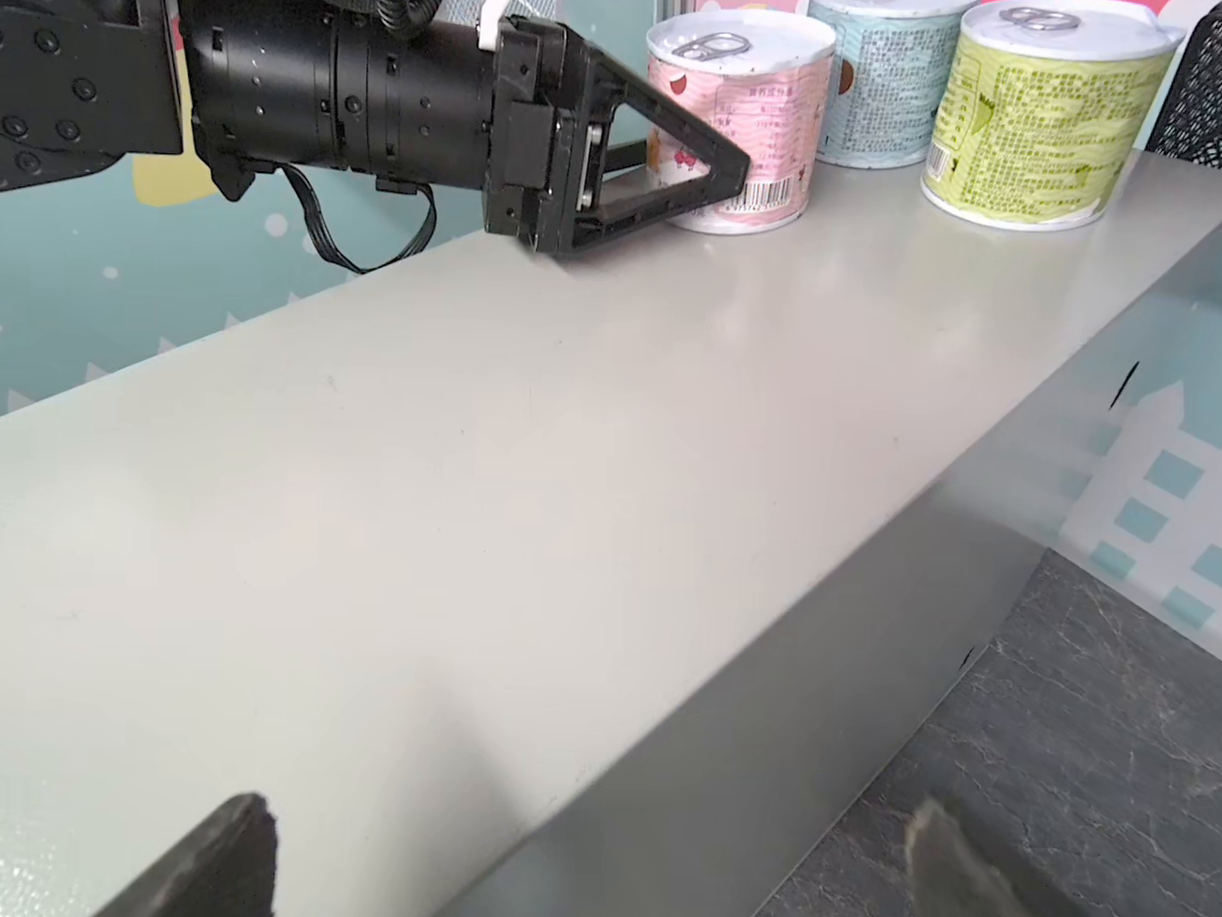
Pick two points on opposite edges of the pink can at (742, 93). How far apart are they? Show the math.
Real size ≈ 9.1 cm
Edge pixels: (740, 9), (747, 232)
Apparent size = √((747 − 740)² + (232 − 9)²) = 223 px
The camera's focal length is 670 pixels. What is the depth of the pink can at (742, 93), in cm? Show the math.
Distance = focal length × real size ÷ apparent size = 670 × 9.1 ÷ 223 = 27.3 cm
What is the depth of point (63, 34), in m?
0.200
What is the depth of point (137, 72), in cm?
21.1
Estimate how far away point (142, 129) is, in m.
0.221
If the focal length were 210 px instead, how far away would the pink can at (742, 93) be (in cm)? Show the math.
Distance = focal length × real size ÷ apparent size = 210 × 9.1 ÷ 223 = 8.6 cm
